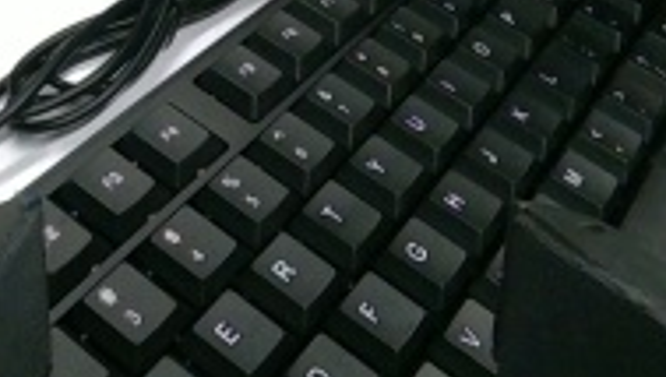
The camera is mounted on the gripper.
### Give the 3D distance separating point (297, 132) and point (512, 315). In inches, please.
3.5 in

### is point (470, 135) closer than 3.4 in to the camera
no

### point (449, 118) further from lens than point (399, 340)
yes

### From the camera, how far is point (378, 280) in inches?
6.4 in

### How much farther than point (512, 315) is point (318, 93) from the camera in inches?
3.5 in

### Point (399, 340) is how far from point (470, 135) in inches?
2.6 in

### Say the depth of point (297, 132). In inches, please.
7.1 in

